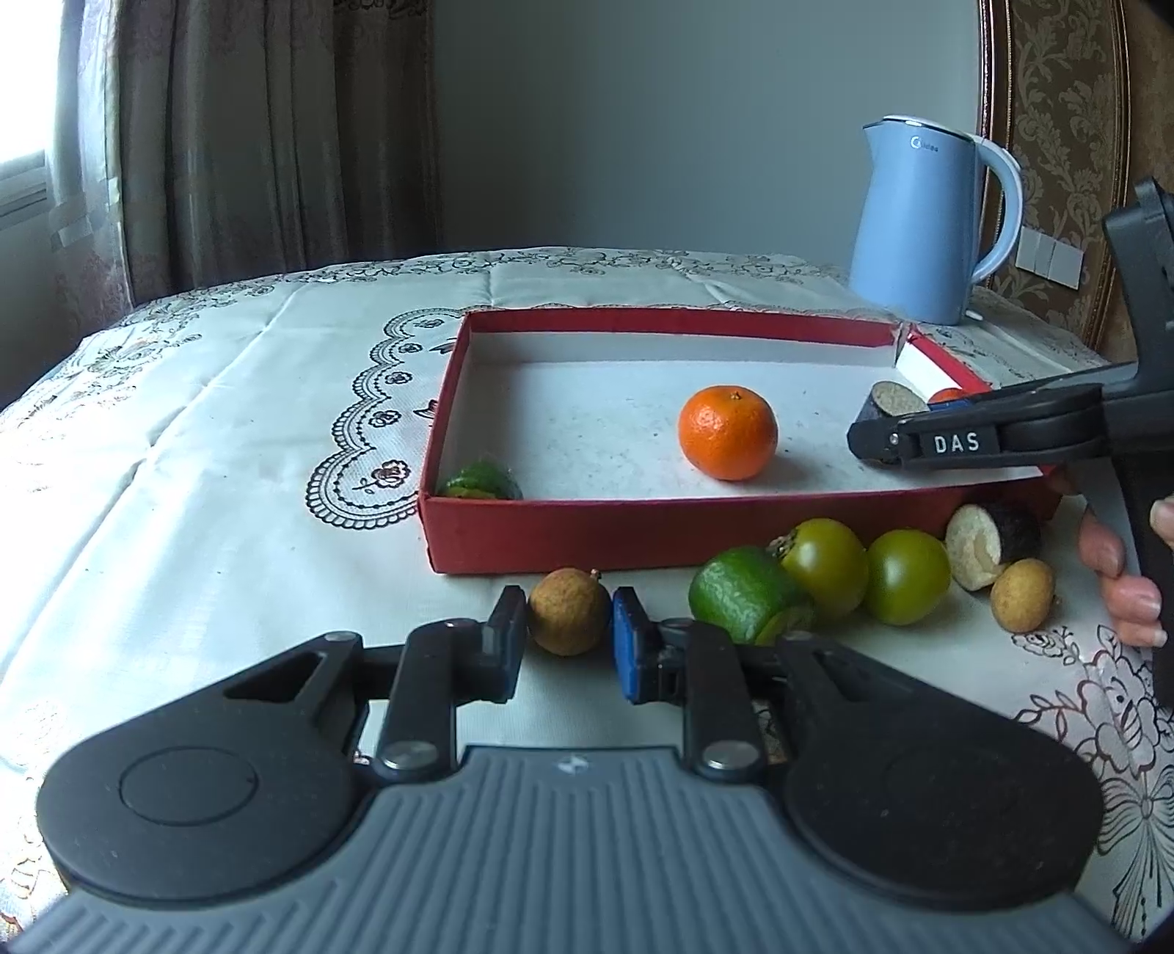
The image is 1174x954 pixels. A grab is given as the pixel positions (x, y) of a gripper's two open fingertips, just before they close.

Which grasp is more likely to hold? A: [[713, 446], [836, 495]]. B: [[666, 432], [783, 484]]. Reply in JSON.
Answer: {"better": "B", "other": "finger_hits_object"}

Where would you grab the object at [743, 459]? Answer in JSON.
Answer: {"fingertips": [[658, 456], [786, 459]]}

